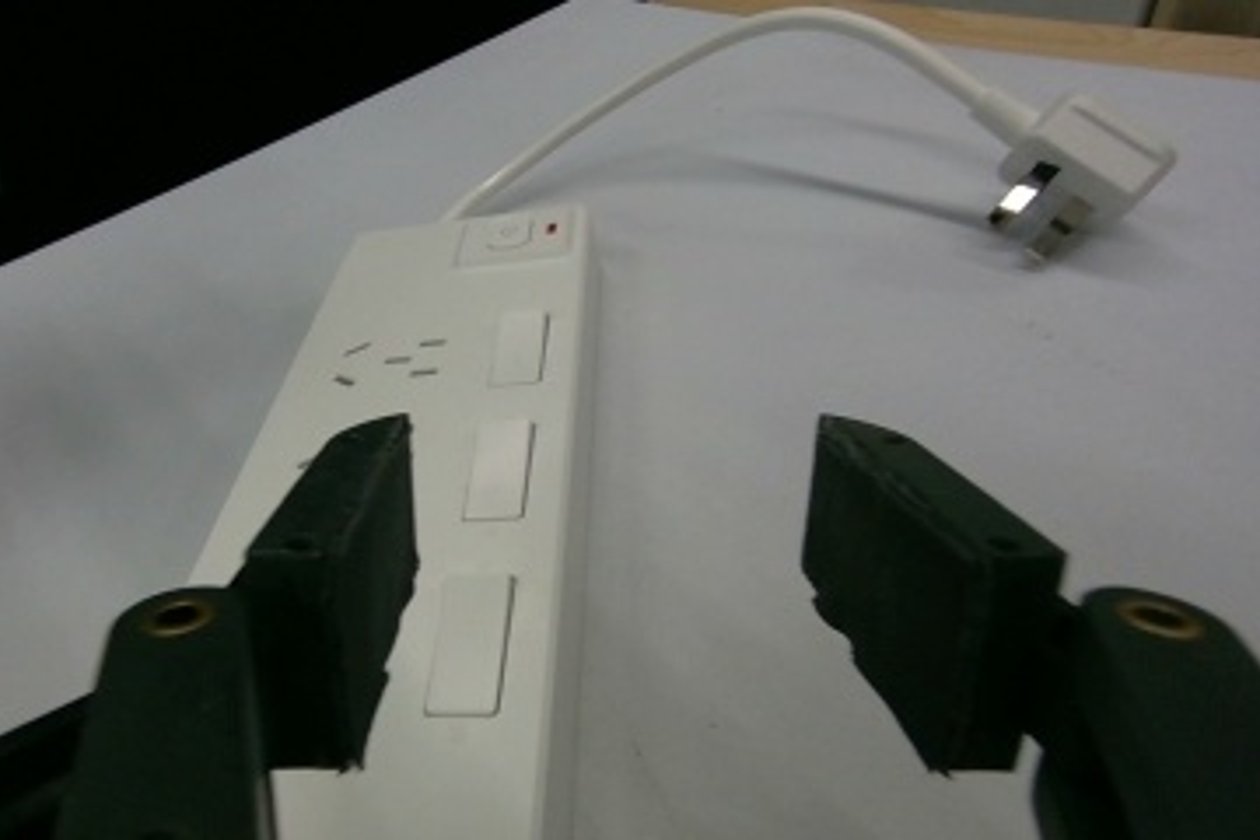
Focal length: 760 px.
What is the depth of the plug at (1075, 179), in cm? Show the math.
Real size ≈ 3.5 cm
Endpoints: (1025, 129), (1114, 218)
Apparent size = √((1114 - 1025)² + (218 - 129)²) = 126 px
Depth = focal length · real size / apparent size = 760 · 3.5 / 126 = 21.1 cm
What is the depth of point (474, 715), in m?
0.13
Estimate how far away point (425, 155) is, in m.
0.37
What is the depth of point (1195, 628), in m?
0.06
